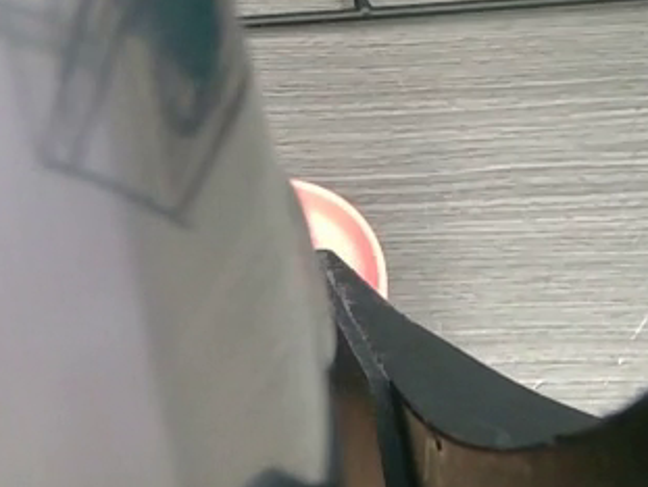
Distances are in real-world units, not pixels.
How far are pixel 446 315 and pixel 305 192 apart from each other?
6.2 centimetres

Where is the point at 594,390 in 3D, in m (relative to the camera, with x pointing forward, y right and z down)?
(0.278, 0.085, 0.046)

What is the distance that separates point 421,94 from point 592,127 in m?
0.061

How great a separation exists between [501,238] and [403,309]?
0.042 metres

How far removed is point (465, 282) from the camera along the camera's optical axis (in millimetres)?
286

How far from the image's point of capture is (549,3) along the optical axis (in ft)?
1.014

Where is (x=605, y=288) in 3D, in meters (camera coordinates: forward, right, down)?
(0.288, 0.093, 0.014)

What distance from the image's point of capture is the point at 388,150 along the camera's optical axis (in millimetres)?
297

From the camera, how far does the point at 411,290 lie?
0.932 ft

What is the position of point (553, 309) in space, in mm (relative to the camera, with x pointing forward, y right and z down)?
(285, 75, 21)

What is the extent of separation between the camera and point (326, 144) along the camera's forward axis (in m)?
0.297

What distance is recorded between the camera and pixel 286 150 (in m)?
0.295

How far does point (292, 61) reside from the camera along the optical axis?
30.5 centimetres

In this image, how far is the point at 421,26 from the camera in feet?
1.024

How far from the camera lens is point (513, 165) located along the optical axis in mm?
299
